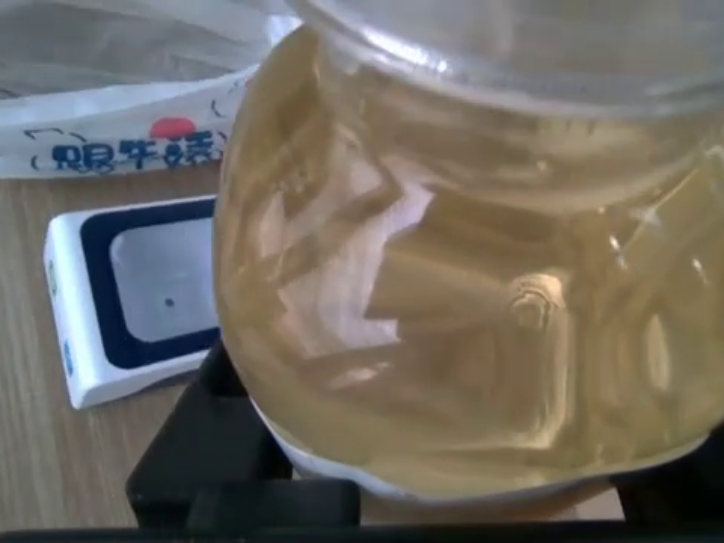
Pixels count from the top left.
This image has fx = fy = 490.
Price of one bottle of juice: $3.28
Quick one: depth of the point seen at (144, 296)?
Answer: Maybe 0.269 m.
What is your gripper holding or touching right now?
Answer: A clear container of yellowish liquid
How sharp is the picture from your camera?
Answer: It is somewhat soft and blurry, with bright reflections on the clear container.
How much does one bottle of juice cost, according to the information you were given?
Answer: One bottle of juice costs $3.28.
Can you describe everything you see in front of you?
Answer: A clear, rounded container that looks filled with a yellowish liquid takes up much of the view, above black gripper parts. To its left, a white device with a dark blue border lies on a wood-grain surface. Behind that is some crinkled plastic packaging with blue writing and a red spot.
